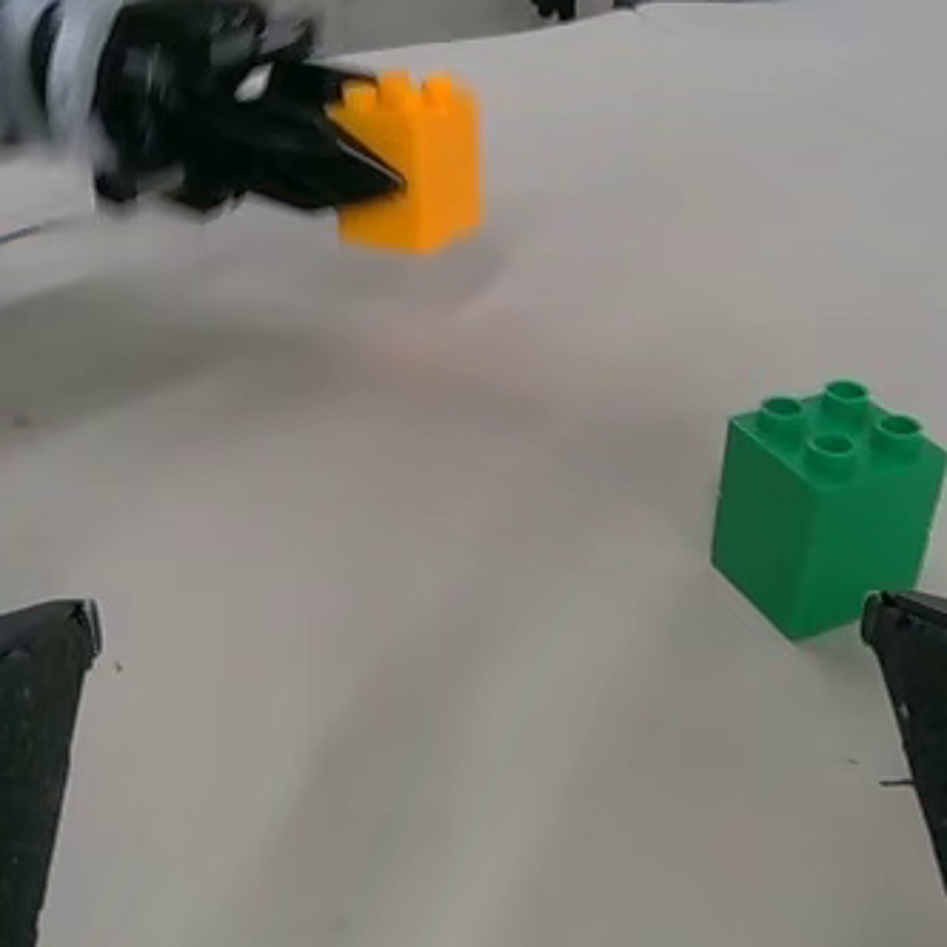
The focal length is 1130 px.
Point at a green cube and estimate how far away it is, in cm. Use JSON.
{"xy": [828, 509], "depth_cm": 21.6}
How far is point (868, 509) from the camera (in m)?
0.220
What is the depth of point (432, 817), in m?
0.199
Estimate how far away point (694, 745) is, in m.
0.210
